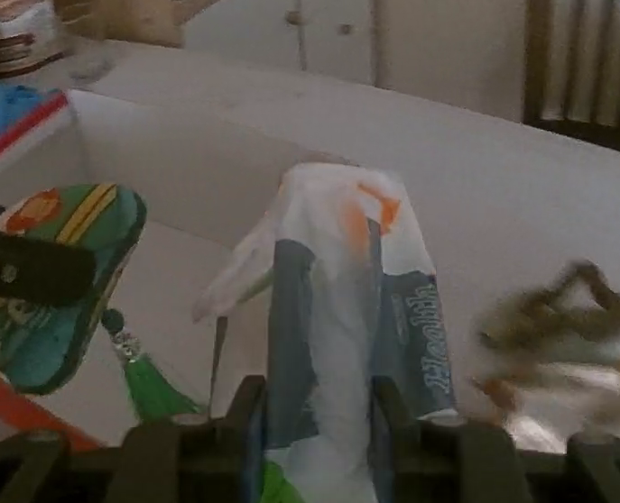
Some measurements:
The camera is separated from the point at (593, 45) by 1.059 m.
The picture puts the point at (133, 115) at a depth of 0.465 m.
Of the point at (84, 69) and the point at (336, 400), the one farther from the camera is the point at (84, 69).
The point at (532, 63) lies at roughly 1.096 m from the camera.
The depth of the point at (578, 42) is 1.066 m.
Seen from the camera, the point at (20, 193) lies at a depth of 0.472 m.
